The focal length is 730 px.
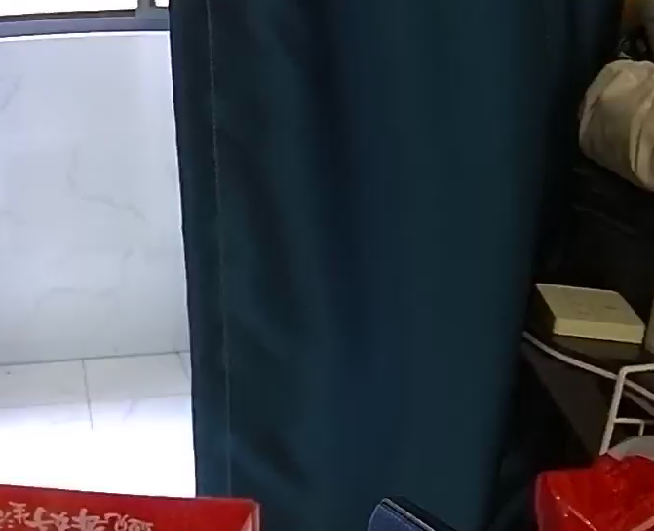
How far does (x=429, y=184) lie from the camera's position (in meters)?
0.524

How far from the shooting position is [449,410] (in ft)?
1.915

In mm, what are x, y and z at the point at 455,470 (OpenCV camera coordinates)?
(116, 171, 606)

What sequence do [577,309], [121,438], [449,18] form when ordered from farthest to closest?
[121,438], [577,309], [449,18]

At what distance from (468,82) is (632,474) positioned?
11.21 inches

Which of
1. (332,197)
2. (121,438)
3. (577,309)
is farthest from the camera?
(121,438)

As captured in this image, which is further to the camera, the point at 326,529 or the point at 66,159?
the point at 66,159

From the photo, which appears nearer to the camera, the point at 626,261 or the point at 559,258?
the point at 626,261

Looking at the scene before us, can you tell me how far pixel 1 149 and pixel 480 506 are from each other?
1747 mm

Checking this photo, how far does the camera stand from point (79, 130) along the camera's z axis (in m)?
1.966

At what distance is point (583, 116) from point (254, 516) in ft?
1.590

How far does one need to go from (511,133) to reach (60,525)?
0.442m

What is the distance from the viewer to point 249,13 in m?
0.513

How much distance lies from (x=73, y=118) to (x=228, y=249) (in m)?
1.577

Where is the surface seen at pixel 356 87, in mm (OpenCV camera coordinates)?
(25, -128, 517)

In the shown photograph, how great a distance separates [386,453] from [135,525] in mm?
223

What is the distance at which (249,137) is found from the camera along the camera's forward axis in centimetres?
54.1

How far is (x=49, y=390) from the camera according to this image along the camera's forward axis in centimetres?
193.8

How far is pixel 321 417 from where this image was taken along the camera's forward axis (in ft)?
2.008

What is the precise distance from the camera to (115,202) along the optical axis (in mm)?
2062

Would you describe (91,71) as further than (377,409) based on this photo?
Yes

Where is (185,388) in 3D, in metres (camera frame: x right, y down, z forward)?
(-0.397, 0.347, 2.012)

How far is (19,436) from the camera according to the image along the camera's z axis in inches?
66.41
